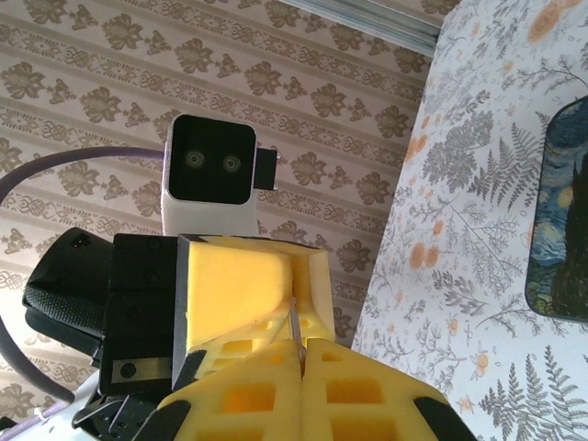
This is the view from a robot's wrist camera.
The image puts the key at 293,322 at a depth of 10 cm.
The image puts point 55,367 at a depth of 65 cm.
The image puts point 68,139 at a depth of 65 cm.
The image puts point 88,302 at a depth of 21 cm.
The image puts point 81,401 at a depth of 27 cm.
